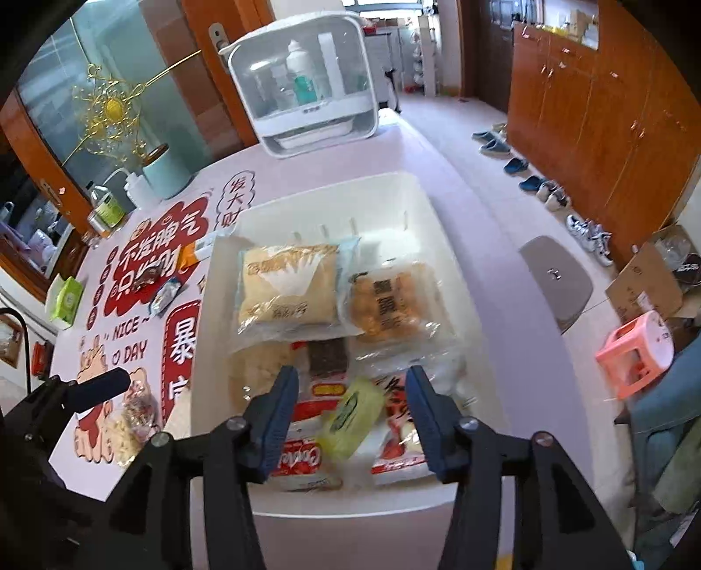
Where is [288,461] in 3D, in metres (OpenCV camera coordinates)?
(-0.057, 0.147, 0.210)

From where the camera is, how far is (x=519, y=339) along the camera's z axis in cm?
24.6

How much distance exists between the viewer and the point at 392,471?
18.1cm

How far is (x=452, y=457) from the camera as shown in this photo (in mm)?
66

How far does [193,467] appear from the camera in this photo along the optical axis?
0.062 m

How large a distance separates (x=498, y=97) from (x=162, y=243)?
3023 millimetres

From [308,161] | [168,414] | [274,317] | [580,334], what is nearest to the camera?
[274,317]

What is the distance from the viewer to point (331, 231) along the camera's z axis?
337 millimetres

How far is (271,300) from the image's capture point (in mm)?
256

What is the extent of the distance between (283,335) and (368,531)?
0.213 m

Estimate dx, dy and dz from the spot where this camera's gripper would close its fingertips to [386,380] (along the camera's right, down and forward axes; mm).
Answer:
(30, 34, 100)

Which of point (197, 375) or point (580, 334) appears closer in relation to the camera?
point (197, 375)

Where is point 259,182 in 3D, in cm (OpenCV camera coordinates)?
(-18.4, -23.8, 47.8)

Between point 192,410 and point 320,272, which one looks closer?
point 192,410

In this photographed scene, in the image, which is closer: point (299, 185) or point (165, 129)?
point (299, 185)

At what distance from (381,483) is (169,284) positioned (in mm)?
404

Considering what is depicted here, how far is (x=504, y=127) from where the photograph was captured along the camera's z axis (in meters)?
1.627

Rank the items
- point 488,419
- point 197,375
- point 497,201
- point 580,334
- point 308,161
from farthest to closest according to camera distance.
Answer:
point 497,201 → point 580,334 → point 308,161 → point 197,375 → point 488,419

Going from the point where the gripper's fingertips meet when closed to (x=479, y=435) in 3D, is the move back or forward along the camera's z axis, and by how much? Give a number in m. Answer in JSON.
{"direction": "back", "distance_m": 0.060}

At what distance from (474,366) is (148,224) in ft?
2.442

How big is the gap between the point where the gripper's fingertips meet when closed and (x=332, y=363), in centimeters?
12.4

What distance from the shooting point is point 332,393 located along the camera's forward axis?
0.235m

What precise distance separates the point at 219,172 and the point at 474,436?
70.5cm

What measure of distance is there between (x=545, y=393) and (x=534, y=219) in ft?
4.575

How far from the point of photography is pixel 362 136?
18.79 inches

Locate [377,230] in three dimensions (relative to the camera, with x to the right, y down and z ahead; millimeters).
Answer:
(35, -93, 341)

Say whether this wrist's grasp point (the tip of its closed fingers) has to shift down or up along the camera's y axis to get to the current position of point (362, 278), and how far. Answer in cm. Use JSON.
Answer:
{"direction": "up", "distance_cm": 5.9}
